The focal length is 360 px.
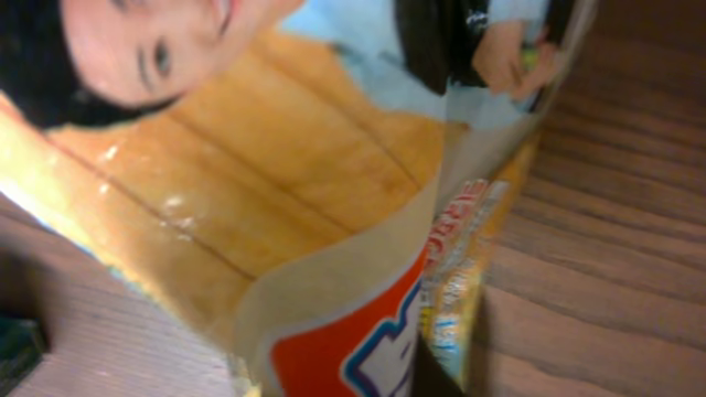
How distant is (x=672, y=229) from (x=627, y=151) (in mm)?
29

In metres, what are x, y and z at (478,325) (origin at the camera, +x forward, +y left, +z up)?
(0.126, -0.045, -0.046)

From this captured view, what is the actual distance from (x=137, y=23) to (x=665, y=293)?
15.1cm

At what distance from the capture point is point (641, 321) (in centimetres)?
11.6

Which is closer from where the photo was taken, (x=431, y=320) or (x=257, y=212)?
(x=257, y=212)

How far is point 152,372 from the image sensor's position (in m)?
0.162

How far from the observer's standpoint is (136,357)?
0.160 metres

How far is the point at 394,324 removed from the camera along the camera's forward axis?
62 millimetres

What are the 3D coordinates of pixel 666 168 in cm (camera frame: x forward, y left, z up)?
(9.7, -8.6, 0.8)

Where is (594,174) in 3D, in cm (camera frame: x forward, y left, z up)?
(10.0, -6.9, 0.6)

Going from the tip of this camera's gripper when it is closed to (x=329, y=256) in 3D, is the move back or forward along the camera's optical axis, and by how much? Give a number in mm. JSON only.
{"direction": "back", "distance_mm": 40}

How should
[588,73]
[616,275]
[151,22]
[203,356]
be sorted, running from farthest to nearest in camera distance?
[203,356] → [616,275] → [588,73] → [151,22]

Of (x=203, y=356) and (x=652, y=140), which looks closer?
(x=652, y=140)

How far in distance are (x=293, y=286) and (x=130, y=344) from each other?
0.145 metres

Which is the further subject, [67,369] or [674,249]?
[67,369]

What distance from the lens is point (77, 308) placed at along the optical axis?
0.500ft

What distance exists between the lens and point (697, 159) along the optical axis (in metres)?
0.095

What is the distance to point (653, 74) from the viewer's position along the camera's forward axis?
8.9 cm

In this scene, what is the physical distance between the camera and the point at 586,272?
0.112 meters

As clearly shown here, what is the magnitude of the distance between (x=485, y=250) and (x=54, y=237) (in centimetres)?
16.1

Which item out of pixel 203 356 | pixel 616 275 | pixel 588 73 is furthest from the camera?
pixel 203 356

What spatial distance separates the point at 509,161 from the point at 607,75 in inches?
1.24

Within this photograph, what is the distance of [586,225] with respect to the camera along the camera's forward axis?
0.348 feet

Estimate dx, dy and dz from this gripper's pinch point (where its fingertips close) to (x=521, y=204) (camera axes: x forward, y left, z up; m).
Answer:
(0.011, -0.051, 0.033)

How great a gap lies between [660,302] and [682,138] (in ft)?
0.176

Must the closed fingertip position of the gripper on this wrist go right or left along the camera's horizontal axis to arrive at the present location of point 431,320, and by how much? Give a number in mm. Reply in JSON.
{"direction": "right", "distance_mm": 28}

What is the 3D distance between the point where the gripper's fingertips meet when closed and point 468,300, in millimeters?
48
